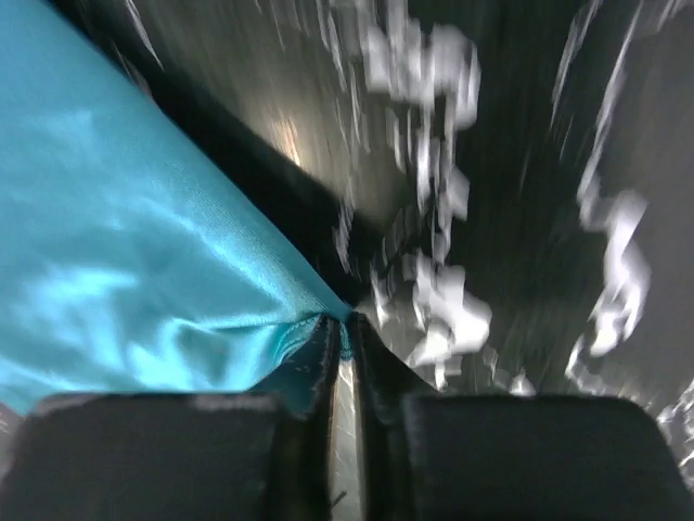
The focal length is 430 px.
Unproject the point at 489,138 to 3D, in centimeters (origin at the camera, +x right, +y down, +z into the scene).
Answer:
(3.9, -3.6, 11.9)

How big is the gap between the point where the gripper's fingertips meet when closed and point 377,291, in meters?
0.016

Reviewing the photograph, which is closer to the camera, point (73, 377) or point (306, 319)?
point (306, 319)

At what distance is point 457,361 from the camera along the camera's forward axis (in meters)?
0.164

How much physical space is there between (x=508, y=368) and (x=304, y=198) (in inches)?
3.87

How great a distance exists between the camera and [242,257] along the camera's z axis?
167 millimetres

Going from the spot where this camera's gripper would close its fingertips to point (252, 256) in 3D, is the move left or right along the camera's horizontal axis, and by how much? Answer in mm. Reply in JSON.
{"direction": "left", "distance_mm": 37}

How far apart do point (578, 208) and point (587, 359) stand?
0.194 feet

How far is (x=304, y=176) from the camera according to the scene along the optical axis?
0.139 m

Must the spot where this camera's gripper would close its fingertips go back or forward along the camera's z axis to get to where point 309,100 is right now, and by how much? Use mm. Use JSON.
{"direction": "back", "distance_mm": 24}

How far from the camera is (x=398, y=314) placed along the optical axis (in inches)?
6.23

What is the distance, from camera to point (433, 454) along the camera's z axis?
0.040 m

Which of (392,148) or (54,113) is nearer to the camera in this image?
(392,148)

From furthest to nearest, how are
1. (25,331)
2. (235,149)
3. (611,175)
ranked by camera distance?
1. (25,331)
2. (235,149)
3. (611,175)

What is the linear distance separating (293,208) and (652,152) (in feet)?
0.347

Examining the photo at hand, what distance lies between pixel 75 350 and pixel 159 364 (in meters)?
0.056

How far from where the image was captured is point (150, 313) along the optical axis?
0.641ft

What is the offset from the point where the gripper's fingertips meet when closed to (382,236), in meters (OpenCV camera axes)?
(0.012, -0.029, -0.006)

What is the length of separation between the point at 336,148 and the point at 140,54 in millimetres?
68

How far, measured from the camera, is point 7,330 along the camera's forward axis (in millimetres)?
229

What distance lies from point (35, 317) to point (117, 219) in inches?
3.66

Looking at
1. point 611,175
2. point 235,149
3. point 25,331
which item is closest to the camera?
point 611,175

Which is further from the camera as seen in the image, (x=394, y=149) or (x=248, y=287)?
(x=248, y=287)

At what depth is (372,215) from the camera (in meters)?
0.140

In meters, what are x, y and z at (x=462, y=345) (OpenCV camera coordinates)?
(0.042, 0.030, 0.159)

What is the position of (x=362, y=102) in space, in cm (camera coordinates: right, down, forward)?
(0.3, -4.7, 12.2)

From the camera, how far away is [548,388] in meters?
0.160
